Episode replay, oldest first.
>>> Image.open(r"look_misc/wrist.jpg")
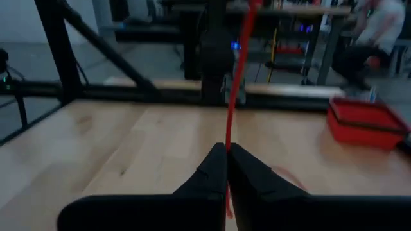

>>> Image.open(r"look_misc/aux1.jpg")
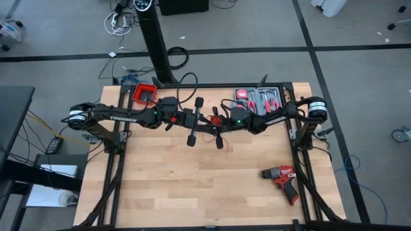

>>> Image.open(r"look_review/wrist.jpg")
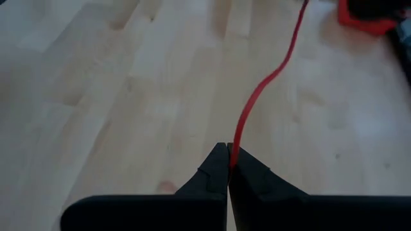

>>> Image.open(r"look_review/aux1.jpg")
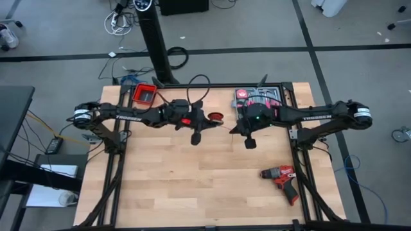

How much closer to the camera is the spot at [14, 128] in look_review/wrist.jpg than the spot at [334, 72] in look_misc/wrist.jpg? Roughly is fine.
2.25 m

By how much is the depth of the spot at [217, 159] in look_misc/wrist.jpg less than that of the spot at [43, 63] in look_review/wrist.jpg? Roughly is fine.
0.21 m

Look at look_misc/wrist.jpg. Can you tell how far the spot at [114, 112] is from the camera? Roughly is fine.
roughly 0.48 m

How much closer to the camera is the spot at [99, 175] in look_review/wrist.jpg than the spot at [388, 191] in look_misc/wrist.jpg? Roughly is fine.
0.06 m

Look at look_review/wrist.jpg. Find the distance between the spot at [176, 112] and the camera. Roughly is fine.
roughly 0.28 m

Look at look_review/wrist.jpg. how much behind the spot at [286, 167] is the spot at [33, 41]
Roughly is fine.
roughly 0.05 m

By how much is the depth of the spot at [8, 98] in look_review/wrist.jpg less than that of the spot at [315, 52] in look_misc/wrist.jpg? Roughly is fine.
2.50 m

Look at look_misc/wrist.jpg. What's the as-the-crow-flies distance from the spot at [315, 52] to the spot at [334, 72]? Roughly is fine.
roughly 0.43 m

